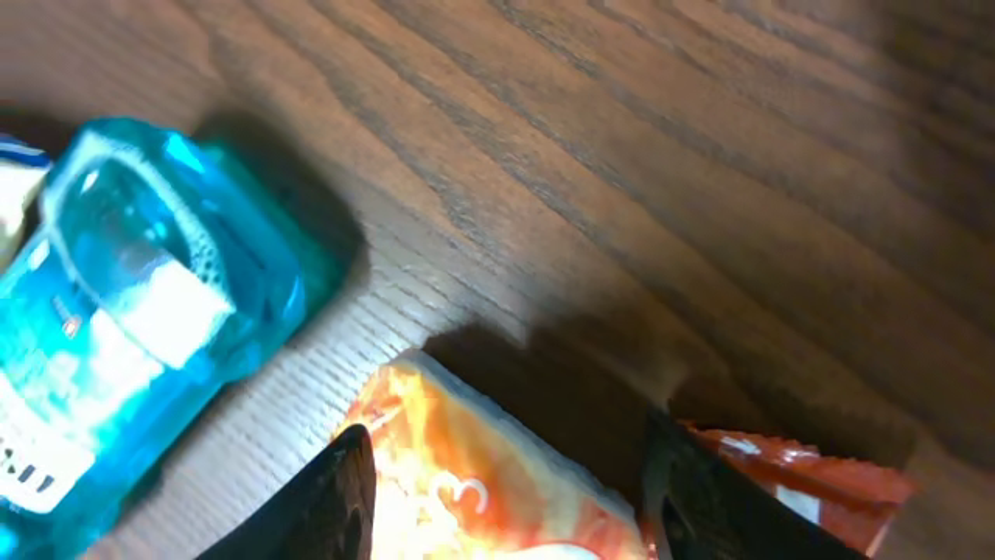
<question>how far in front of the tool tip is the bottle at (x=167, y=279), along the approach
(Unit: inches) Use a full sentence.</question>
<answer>For the fingertips to be even with the bottle at (x=167, y=279), the arm must advance 1.4 inches.</answer>
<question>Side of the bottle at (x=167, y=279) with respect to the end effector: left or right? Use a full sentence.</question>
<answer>In this image, the bottle at (x=167, y=279) sits on the gripper's left.</answer>
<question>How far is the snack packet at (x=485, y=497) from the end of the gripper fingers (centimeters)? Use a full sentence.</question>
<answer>The snack packet at (x=485, y=497) lies roughly 1.3 centimeters from the fingertips.</answer>
